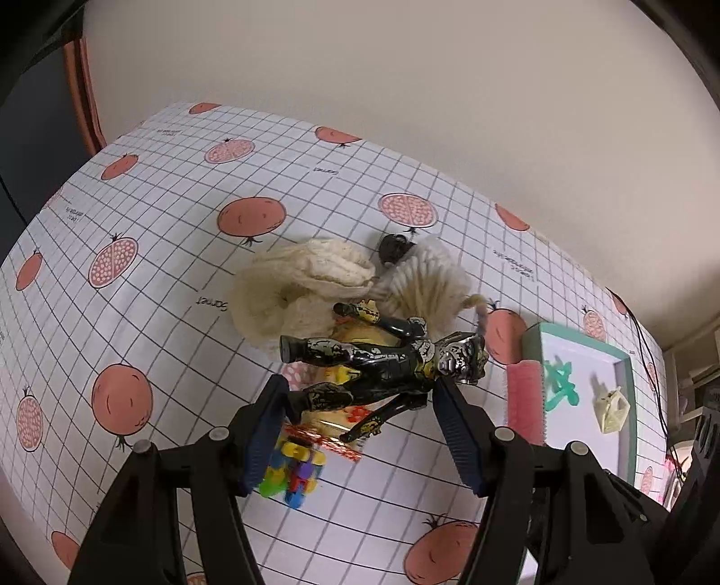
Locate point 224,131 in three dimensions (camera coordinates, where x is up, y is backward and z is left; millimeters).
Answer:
(283, -333, 213)

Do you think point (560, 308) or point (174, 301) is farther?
point (560, 308)

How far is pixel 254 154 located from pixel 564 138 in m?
0.463

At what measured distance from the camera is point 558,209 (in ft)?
1.129

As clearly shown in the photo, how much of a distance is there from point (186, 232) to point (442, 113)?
384 mm

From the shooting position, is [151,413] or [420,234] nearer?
[151,413]

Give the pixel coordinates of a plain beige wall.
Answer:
(404, 68)

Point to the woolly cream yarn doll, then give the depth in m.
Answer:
(315, 279), 0.191 m

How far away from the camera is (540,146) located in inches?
11.90

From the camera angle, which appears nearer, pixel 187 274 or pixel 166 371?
pixel 166 371

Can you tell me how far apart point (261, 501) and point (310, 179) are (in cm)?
32.8

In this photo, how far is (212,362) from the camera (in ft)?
0.621

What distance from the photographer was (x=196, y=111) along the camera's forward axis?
0.358 metres

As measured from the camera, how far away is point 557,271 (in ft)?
1.080

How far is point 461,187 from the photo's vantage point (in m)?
0.359

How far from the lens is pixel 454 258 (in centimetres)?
28.8

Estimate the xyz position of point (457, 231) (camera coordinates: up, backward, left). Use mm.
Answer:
(95, -312, -121)

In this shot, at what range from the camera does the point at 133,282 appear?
0.201 metres

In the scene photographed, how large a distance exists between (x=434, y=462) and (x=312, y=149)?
395 mm

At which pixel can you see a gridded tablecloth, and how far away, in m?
(148, 252), 0.218 m
